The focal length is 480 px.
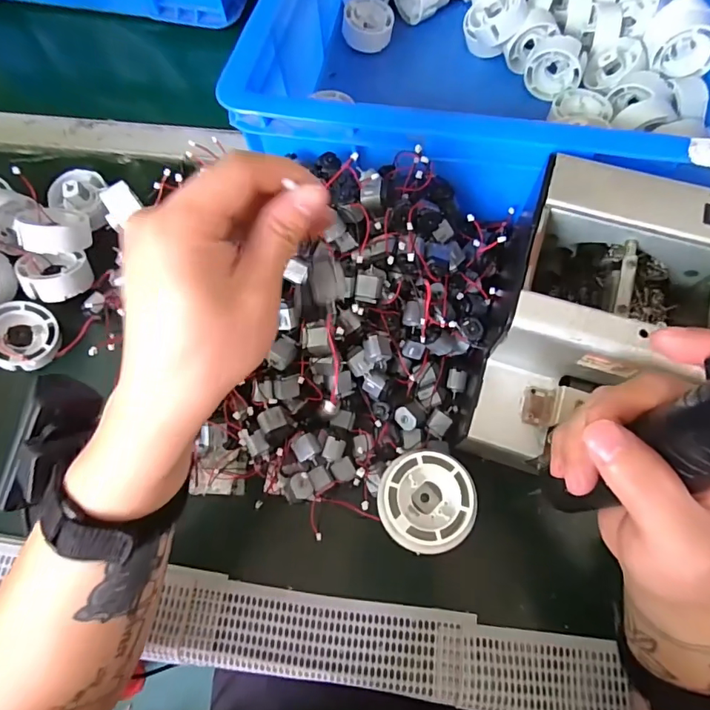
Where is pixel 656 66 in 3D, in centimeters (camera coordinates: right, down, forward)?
(27.9, -26.7, 42.2)

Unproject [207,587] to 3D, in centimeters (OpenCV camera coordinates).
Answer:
(-11.0, 17.4, 37.0)

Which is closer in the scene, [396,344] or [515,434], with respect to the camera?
[515,434]

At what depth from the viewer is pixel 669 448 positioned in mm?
190

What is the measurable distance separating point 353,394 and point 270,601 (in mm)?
168

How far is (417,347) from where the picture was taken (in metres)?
0.385

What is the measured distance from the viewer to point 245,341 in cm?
21.0

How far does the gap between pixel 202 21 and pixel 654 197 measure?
1.803 feet

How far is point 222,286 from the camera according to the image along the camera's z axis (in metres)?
0.196

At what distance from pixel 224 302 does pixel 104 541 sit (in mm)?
126

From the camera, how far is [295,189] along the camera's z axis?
0.702 ft

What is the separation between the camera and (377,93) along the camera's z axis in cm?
51.1

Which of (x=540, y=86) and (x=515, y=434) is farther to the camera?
(x=540, y=86)

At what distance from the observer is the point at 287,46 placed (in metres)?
0.405

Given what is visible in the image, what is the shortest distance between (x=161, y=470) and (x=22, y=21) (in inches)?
29.30

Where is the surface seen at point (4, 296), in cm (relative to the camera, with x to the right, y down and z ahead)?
(-31.2, -5.3, 43.1)

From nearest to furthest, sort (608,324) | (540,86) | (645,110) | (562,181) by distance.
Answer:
(608,324)
(562,181)
(645,110)
(540,86)

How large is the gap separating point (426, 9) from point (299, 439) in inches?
19.29

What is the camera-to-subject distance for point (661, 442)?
0.638 ft

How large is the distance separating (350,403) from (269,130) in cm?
21.8

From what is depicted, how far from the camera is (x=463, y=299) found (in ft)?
1.245

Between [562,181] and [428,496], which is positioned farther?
[428,496]

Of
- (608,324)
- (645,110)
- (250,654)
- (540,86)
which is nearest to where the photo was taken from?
(608,324)
